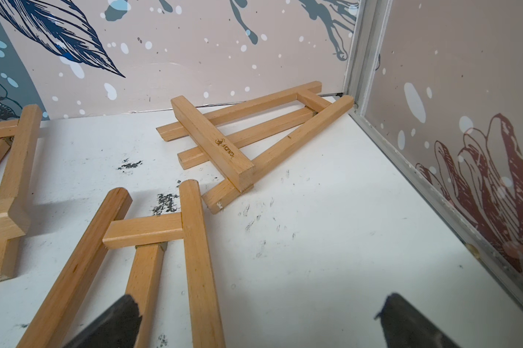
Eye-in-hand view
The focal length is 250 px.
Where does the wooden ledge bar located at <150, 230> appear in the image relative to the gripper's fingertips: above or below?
Above
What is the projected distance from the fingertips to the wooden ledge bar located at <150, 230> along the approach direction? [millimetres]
100 millimetres
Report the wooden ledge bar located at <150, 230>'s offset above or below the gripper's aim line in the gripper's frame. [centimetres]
Down 5.0 centimetres
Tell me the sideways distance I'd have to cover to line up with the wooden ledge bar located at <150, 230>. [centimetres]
Left 9.3 centimetres
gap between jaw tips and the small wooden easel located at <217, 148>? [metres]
0.185 metres
